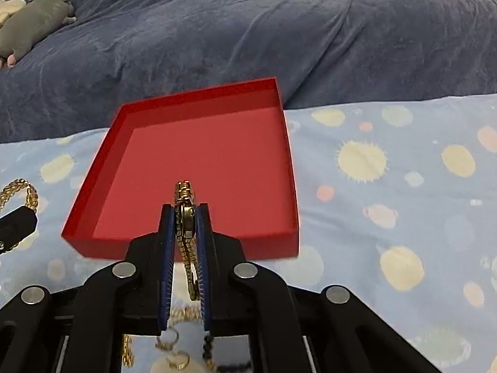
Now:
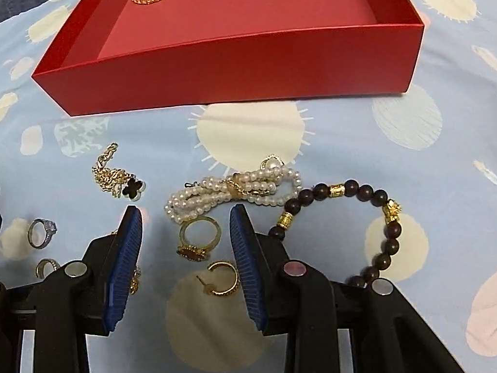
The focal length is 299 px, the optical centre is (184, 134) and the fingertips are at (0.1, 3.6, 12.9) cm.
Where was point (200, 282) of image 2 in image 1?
[168, 362]
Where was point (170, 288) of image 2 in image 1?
[151, 366]
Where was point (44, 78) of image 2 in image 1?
[67, 239]
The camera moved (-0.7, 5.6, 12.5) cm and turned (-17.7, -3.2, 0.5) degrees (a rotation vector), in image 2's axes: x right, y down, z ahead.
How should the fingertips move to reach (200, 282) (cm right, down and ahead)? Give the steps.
Match in image 1: (168, 362)
Lens distortion: too large to triangulate
Depth by eye: about 12.9 cm
Right of the camera: about 0.7 cm
Down from the camera: about 7.0 cm
Offset = (right, down, depth) - fingertips = (0.7, 7.0, 12.9) - (0.1, 3.6, 12.9) = (0.6, 3.4, 0.0) cm
If I closed now, would that point be between the fingertips? no
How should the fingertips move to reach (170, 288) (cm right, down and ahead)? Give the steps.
Match in image 1: (151, 366)
Lens distortion: too large to triangulate
Depth by eye: about 13.1 cm
Right of the camera: about -0.7 cm
Down from the camera: about 7.5 cm
Offset = (right, down, depth) - fingertips = (-0.7, 7.5, 13.1) - (0.1, 3.6, 12.9) = (-0.8, 3.9, 0.2) cm
If I closed now, would that point be between the fingertips? no
